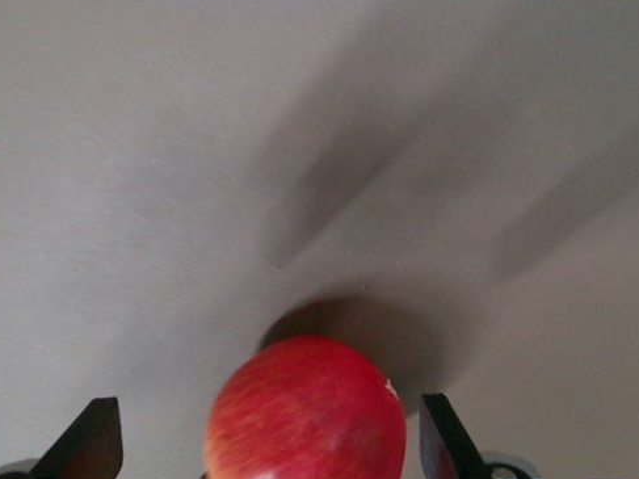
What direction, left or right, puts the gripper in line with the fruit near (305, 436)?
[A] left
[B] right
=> [B] right
